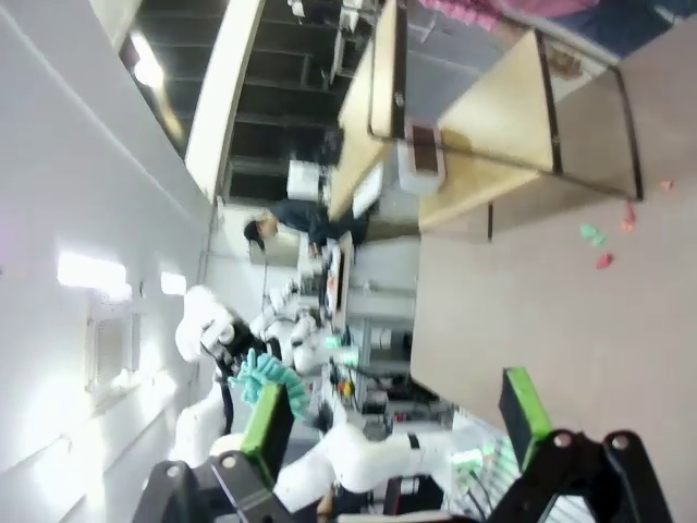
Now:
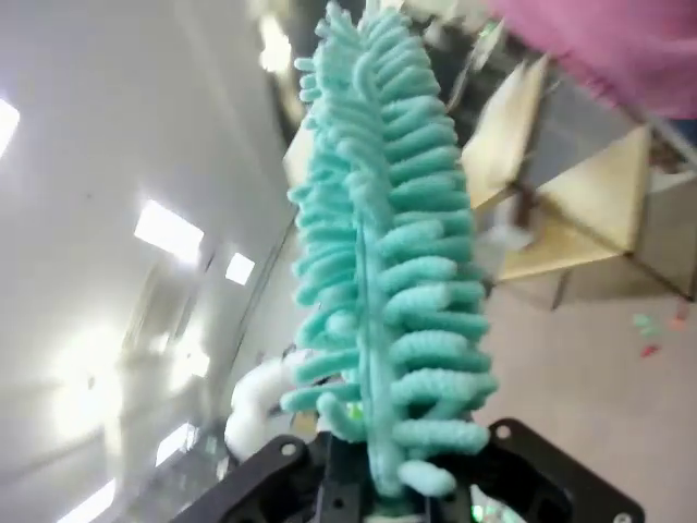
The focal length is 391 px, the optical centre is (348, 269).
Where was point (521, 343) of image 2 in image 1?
[464, 283]
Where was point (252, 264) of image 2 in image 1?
[183, 277]
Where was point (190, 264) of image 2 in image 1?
[122, 297]
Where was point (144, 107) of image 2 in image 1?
[31, 154]
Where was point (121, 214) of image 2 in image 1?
[40, 268]
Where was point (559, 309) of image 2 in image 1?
[496, 238]
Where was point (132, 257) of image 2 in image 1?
[65, 308]
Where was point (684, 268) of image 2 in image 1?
[620, 166]
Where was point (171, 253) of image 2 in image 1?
[101, 290]
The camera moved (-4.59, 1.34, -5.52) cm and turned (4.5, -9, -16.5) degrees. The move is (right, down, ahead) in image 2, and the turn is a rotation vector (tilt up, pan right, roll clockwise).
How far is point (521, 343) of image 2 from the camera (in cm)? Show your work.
Match in image 1: (464, 283)
Lens distortion: too large to triangulate
Estimated depth ≈ 86.1 cm
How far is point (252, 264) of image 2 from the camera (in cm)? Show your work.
Match in image 1: (183, 277)
Lens distortion: too large to triangulate
Estimated depth ≈ 449.3 cm
